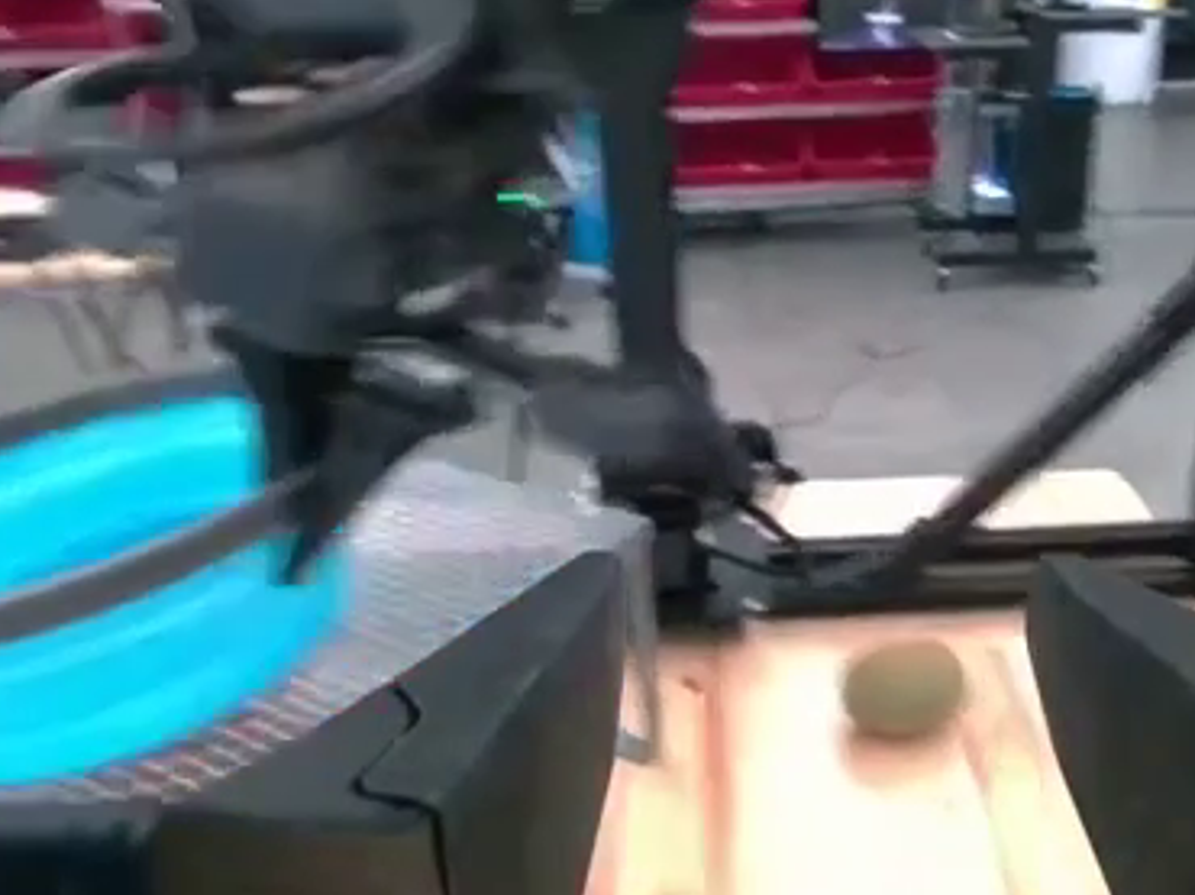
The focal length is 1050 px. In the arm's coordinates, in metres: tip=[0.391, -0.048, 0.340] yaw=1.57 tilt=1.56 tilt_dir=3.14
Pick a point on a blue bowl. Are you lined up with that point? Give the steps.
Blue bowl: at (66, 702)
Going straight down, the gripper lands: below the picture
Error right in the picture ≈ -0.202 m
Error up in the picture ≈ 0.152 m
Picture right, in the arm's axes = (cos(yaw), sin(yaw)) = (cos(1.57), sin(1.57)) = (0.001, 1.000)
Picture up, in the arm's axes = (-sin(yaw), cos(yaw)) = (-1.000, 0.001)
Move = error right × picture right + error up × picture up = -0.202 × (0.001, 1.000) + 0.152 × (-1.000, 0.001) = (-0.152, -0.202) m
New position = tip + move = (0.391, -0.048) + (-0.152, -0.202) = (0.239, -0.250) m
Distance to move = √((-0.152)² + (-0.202)²) = 0.253 m
Lined up (within 0.02 m)? 0.253 ≥ 0.02, so no
